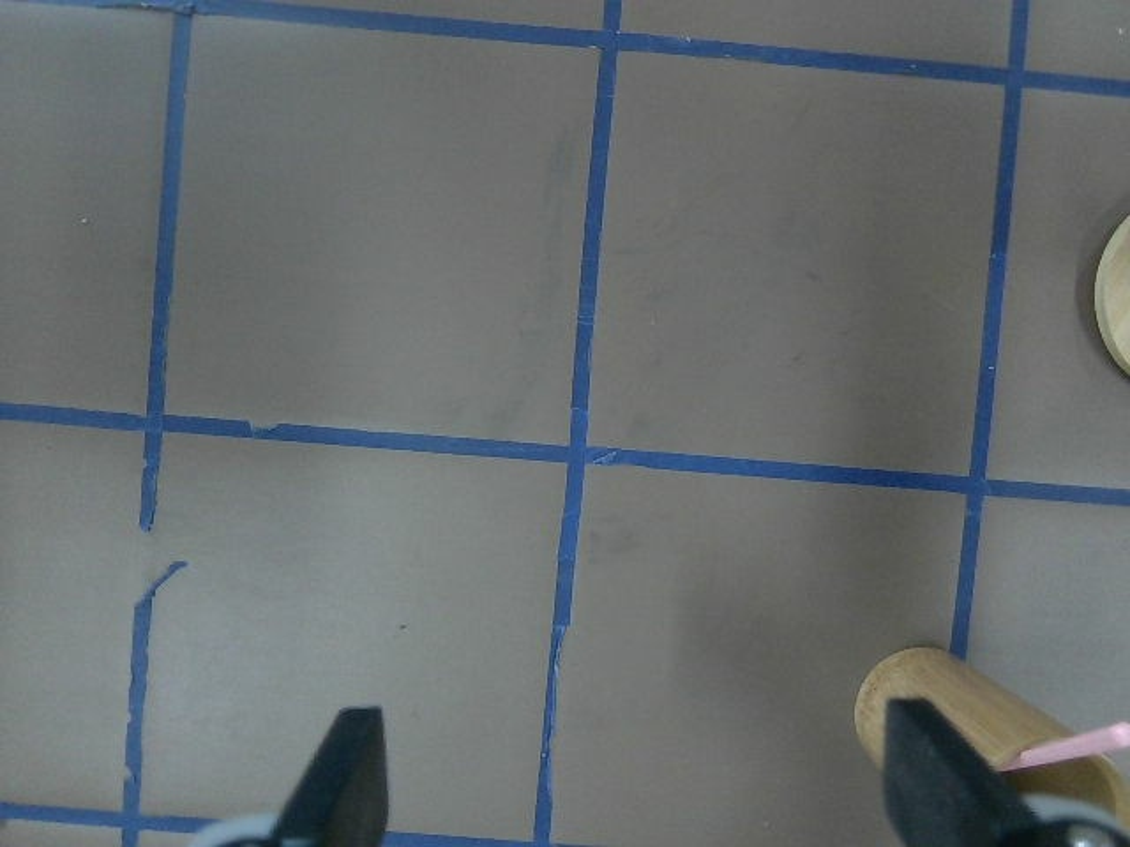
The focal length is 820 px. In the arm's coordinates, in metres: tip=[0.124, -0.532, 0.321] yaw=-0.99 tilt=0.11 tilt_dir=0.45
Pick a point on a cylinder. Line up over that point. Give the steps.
Cylinder: at (1001, 724)
Going straight down, the gripper lands at: (584, 529)
Error right in the picture: about 0.192 m
Error up in the picture: about -0.083 m
Picture right, in the arm's axes = (cos(yaw), sin(yaw)) = (cos(-0.99), sin(-0.99)) = (0.549, -0.836)
Picture up, in the arm's axes = (-sin(yaw), cos(yaw)) = (0.836, 0.549)
Move = error right * picture right + error up * picture up = 0.192 * (0.549, -0.836) + (-0.083) * (0.836, 0.549) = (0.036, -0.206) m
New position = tip + move = (0.124, -0.532) + (0.036, -0.206) = (0.160, -0.738) m
Distance to move = sqrt(0.036^2 + (-0.206)^2) = 0.209 m
Lined up already (within 0.02 m)? 0.209 >= 0.02, so no
